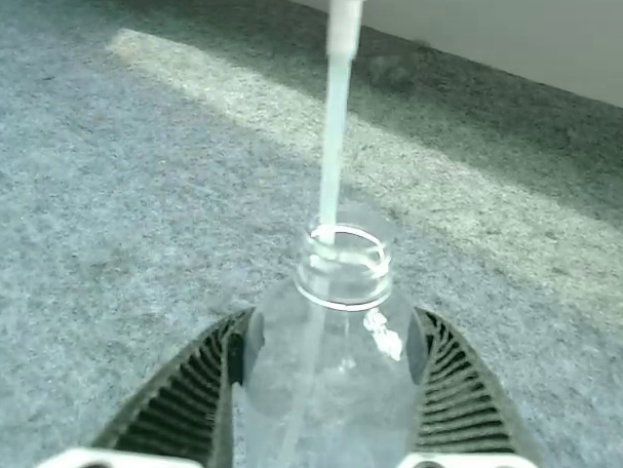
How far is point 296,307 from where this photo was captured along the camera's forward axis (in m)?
0.104

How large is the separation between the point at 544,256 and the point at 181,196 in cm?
21.1

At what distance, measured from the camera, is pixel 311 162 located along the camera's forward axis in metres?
0.307

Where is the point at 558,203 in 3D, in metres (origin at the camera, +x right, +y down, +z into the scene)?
(0.154, -0.019, 0.285)

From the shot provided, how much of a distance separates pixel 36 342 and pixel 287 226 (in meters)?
0.131

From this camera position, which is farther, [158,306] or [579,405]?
[158,306]

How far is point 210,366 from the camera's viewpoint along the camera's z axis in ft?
0.318

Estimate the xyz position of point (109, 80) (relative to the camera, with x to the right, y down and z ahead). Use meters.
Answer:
(-0.161, -0.122, 0.375)

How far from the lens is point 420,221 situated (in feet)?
0.885

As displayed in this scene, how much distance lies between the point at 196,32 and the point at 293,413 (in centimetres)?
43.4

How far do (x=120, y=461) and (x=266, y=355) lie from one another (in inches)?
1.64

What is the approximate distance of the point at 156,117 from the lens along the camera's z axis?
33.9cm

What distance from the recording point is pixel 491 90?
38.7 centimetres

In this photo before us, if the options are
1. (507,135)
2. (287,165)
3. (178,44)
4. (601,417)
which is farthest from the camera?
(178,44)

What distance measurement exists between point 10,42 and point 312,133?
0.983 ft

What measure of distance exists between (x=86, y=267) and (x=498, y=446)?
217 millimetres

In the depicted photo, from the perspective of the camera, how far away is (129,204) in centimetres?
27.2

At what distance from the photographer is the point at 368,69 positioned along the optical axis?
0.407 meters

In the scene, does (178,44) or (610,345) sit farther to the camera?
(178,44)

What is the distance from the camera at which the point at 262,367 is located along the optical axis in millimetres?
104

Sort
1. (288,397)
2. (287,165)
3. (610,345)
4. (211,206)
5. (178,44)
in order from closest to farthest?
(288,397), (610,345), (211,206), (287,165), (178,44)

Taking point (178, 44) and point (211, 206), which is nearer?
point (211, 206)

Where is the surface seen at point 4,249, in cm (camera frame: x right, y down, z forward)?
(-15.7, 0.8, 24.3)
